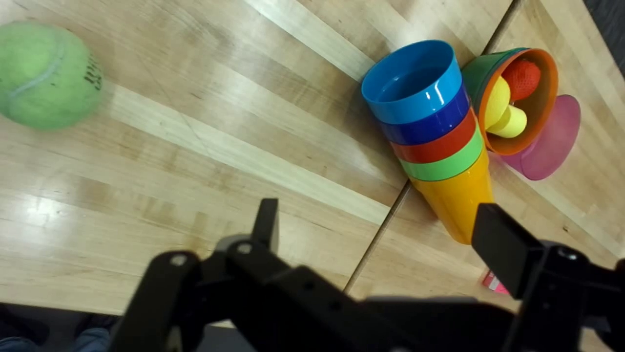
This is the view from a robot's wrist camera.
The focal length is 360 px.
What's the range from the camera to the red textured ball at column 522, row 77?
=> 15.8 inches
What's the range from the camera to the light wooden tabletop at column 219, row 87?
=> 12.1 inches
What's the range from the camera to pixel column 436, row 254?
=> 20.9 inches
